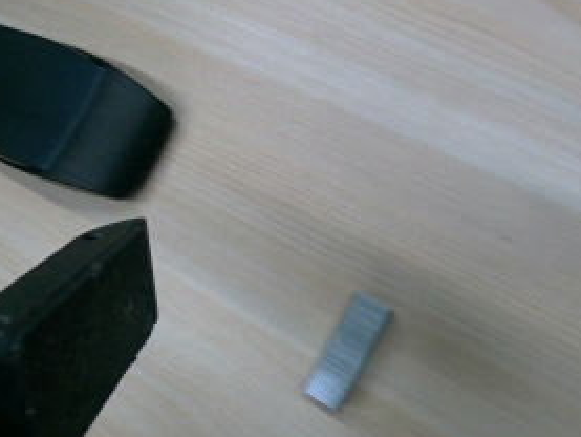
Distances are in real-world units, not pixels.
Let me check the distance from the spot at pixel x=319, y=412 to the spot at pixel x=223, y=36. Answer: 5.6 inches
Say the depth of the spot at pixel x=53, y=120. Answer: Depth: 6.8 inches.
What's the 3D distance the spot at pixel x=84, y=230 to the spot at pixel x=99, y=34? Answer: About 3.3 inches.
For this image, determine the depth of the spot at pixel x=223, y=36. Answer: It's 7.2 inches away.
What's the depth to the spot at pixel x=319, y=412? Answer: I'd estimate 5.7 inches.
